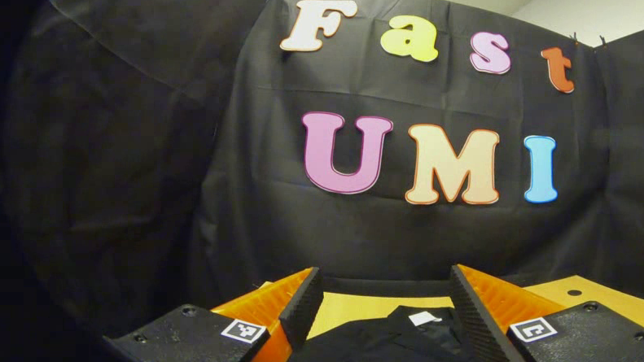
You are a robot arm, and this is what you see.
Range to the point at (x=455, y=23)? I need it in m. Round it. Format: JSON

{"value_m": 0.77}

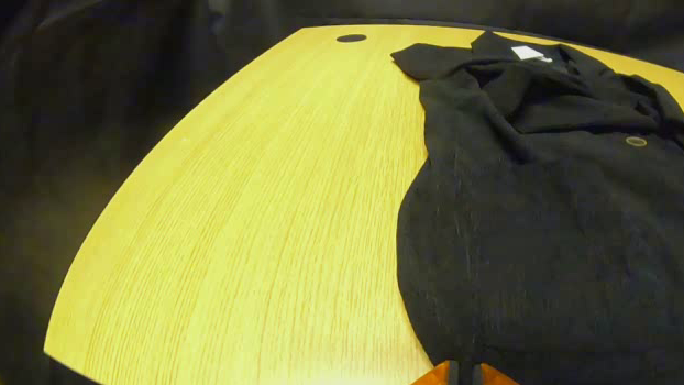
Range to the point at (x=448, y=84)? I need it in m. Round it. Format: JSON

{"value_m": 0.35}

